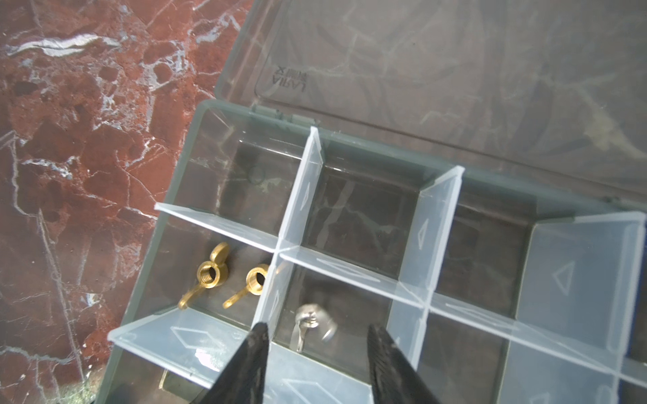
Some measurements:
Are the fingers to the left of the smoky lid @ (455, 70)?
Yep.
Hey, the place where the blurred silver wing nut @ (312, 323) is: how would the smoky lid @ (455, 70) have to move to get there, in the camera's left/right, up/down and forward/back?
Left 10.7 cm, then down 17.1 cm, then back 1.3 cm.
